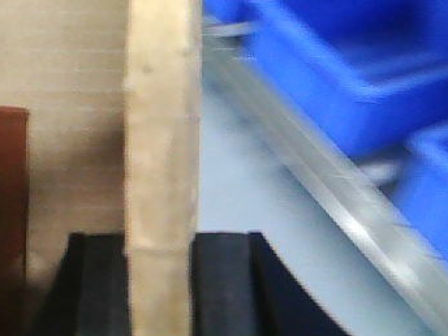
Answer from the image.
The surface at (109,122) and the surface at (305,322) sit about 7 inches from each other.
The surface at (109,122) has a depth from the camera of 10 inches.
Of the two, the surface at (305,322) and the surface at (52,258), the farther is the surface at (52,258).
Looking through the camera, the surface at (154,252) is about 3 inches away.
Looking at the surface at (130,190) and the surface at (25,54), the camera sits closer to the surface at (130,190).
